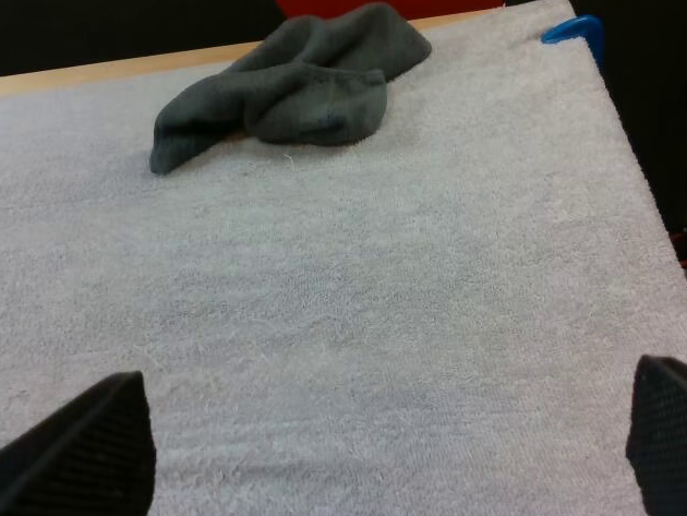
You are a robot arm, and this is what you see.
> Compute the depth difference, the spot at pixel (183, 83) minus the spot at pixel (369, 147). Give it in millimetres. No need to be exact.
Along the optical axis, the spot at pixel (183, 83) lies beyond the spot at pixel (369, 147) by 134 mm.
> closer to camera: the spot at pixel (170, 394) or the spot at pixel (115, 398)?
Of the spot at pixel (170, 394) and the spot at pixel (115, 398), nearest the camera position is the spot at pixel (115, 398).
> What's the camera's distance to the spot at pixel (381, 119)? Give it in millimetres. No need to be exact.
The spot at pixel (381, 119) appears at a camera distance of 560 mm.
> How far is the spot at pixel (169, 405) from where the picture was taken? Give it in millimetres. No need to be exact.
The distance from the camera to the spot at pixel (169, 405) is 386 mm.
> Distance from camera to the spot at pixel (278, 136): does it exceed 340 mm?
yes
